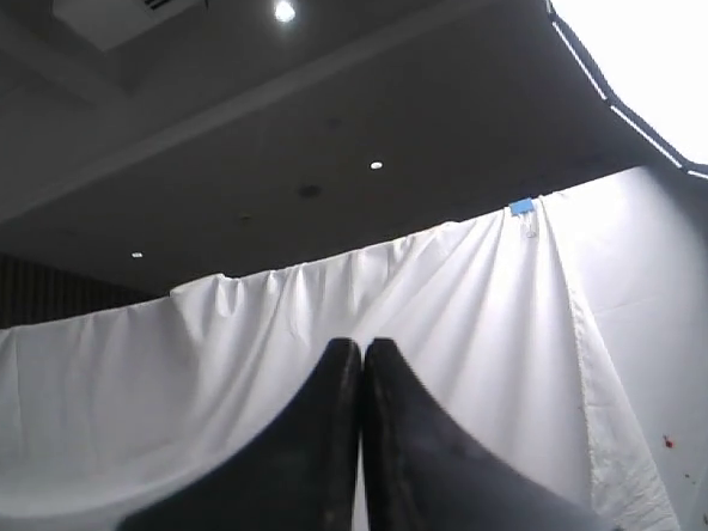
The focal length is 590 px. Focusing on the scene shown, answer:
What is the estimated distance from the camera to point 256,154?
366.4cm

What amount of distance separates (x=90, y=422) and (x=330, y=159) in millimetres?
2534

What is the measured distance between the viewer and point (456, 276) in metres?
1.390

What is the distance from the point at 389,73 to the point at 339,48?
11.70 inches

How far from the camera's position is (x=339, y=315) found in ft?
4.805

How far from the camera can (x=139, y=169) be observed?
12.044 ft

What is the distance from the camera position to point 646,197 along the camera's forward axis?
49.34 inches

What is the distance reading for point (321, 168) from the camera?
12.636 feet

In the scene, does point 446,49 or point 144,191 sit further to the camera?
point 144,191

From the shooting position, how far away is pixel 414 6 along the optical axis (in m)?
2.867

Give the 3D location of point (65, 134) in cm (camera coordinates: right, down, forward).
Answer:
(-166.4, -75.6, 340.5)

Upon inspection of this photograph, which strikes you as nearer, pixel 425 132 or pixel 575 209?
pixel 575 209

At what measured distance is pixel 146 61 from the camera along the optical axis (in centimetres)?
303.5

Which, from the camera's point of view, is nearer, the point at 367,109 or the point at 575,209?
the point at 575,209

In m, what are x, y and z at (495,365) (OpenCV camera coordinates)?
(0.303, 0.213, 1.270)

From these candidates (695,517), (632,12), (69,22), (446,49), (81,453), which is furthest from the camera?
(446,49)

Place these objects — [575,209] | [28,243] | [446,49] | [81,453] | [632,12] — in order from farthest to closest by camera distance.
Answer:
[28,243], [446,49], [81,453], [575,209], [632,12]

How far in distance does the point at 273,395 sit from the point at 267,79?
223.0 cm

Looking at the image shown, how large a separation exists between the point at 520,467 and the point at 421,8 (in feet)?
7.886

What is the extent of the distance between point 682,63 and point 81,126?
10.378ft

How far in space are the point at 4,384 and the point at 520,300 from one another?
4.561ft

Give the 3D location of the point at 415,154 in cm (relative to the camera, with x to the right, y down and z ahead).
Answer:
(39.8, -71.6, 378.6)

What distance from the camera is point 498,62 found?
3108mm
